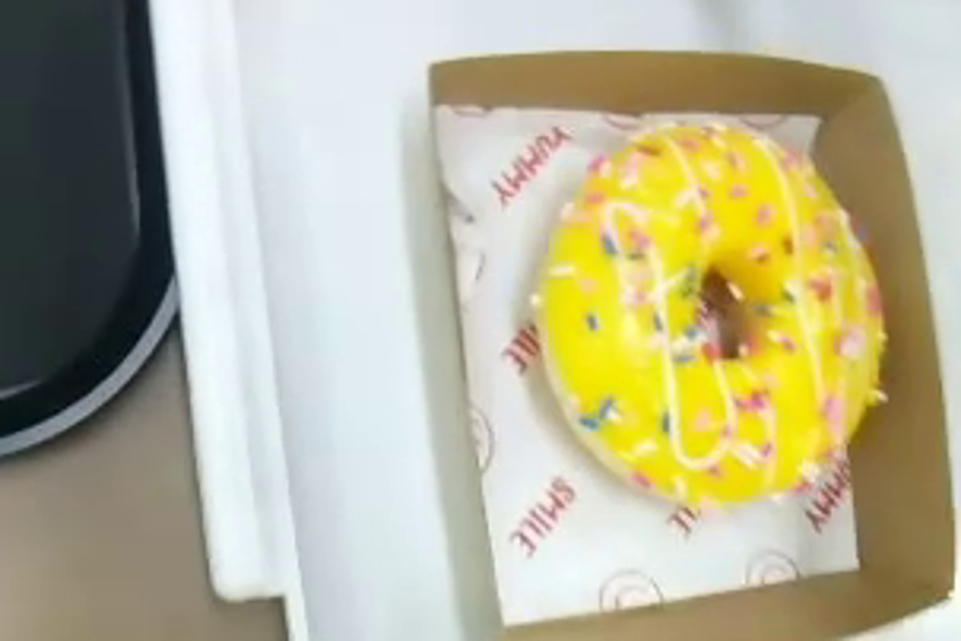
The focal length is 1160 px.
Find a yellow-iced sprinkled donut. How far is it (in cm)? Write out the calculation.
Location: (708, 423)
Endpoints: (668, 129), (750, 498)
Size in pixels = sqrt((750 - 668)^2 + (498 - 129)^2) = 378 px
Physical size: about 8.3 cm
Depth = focal length * physical size / size in pixels = 1160 * 8.3 / 378 = 25.5 cm
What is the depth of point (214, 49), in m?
0.234
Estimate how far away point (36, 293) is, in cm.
23.1
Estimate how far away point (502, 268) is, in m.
0.248
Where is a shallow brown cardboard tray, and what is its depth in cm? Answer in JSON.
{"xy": [899, 445], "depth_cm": 25.0}
